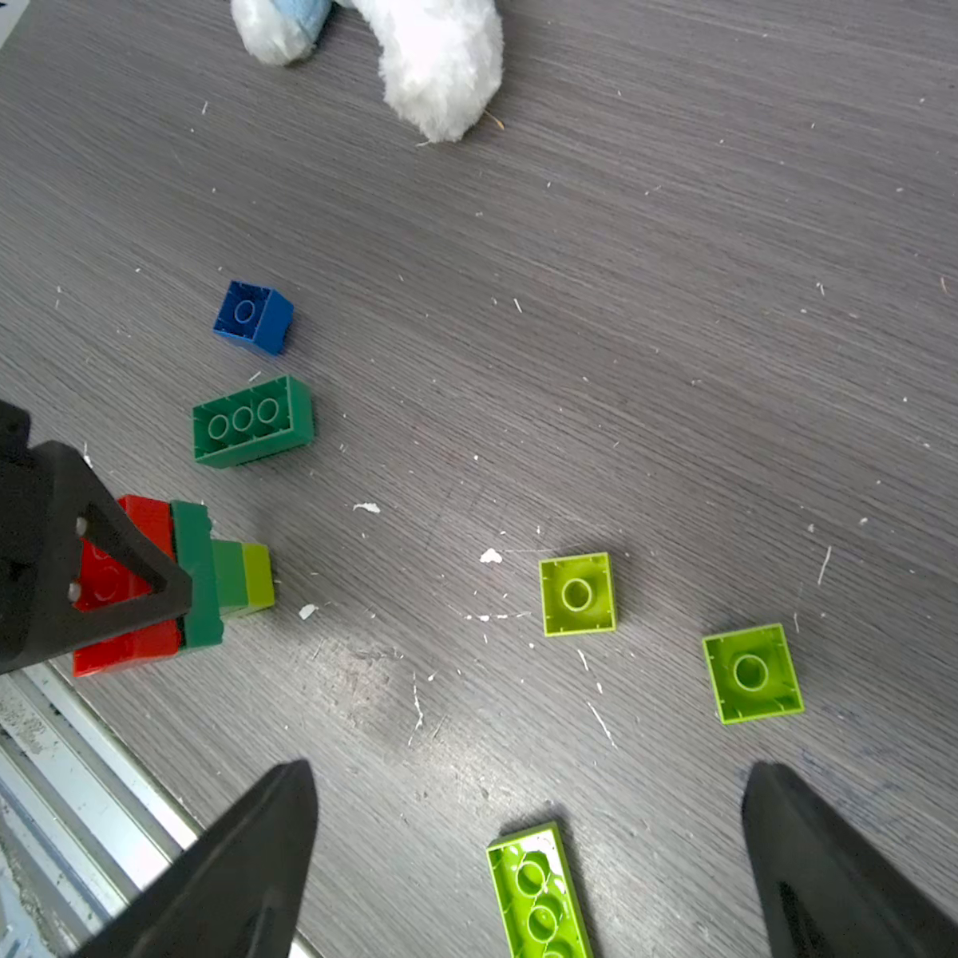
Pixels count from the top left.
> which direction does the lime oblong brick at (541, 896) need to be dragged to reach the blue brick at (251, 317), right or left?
left
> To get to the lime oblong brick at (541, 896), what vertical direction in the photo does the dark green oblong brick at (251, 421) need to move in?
down
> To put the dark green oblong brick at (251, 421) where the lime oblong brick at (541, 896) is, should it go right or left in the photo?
right
